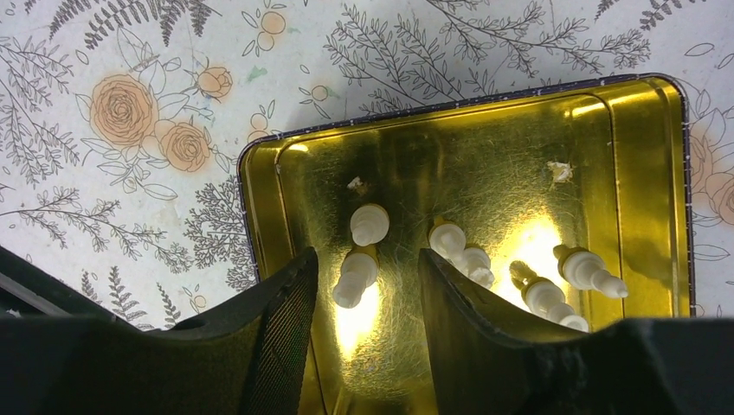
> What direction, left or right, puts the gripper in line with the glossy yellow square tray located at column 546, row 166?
My answer: right.
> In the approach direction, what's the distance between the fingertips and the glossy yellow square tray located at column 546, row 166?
0.056 m ahead.
